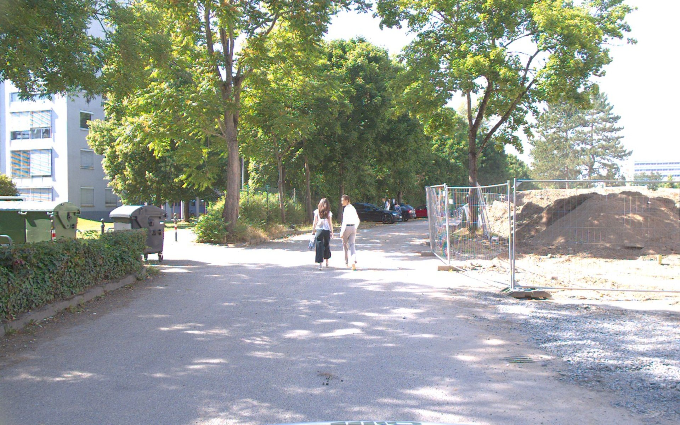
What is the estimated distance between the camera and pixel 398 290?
34.4 ft

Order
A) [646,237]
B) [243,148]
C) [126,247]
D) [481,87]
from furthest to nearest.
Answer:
[481,87]
[243,148]
[646,237]
[126,247]

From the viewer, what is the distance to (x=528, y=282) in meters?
11.2

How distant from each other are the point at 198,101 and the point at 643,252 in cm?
1539

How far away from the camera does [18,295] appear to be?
684cm

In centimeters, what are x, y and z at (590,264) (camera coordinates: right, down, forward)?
(624, 134, 1458)

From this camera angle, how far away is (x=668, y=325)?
25.5 feet

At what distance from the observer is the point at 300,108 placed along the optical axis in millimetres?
24794

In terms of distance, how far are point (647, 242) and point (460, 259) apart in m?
6.96

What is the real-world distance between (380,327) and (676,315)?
4.49m

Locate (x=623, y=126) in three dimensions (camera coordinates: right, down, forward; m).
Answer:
(37.05, -10.41, 76.18)

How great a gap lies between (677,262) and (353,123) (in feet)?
71.6

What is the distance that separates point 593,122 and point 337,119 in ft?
184

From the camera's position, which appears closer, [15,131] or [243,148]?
[243,148]

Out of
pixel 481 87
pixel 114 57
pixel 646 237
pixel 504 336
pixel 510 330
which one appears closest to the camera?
pixel 504 336

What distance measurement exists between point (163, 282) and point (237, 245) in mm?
8667

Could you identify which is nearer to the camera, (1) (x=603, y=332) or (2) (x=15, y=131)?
(1) (x=603, y=332)

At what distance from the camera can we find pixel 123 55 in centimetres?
935

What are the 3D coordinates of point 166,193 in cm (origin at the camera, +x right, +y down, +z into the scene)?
(-1103, -90, 3522)

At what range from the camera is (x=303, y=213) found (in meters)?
34.4

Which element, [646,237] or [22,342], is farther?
[646,237]

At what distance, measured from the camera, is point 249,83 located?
19.6 meters

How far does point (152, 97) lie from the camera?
20.3 meters
